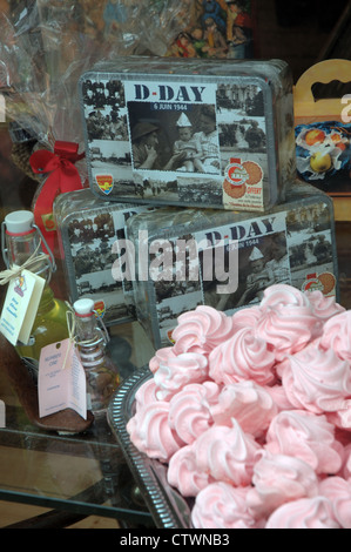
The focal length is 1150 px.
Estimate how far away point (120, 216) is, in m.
1.195
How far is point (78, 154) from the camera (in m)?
1.331
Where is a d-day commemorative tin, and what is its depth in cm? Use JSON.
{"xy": [189, 132], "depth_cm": 113.8}
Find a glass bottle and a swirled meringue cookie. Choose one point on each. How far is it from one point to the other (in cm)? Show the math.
Glass bottle: pixel (94, 356), depth ≈ 108.5 cm
Swirled meringue cookie: pixel (305, 439), depth ≈ 85.7 cm
Offset across the image ≈ 17.9 cm
Depth offset = 108.5 - 85.7 = 22.8 cm
Straight-line distance = √(offset across the image² + depth offset²) = √(17.9² + 22.8²) = 29.0 cm
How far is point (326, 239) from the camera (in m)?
1.184
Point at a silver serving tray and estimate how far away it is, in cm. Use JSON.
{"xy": [143, 465], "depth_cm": 93.2}
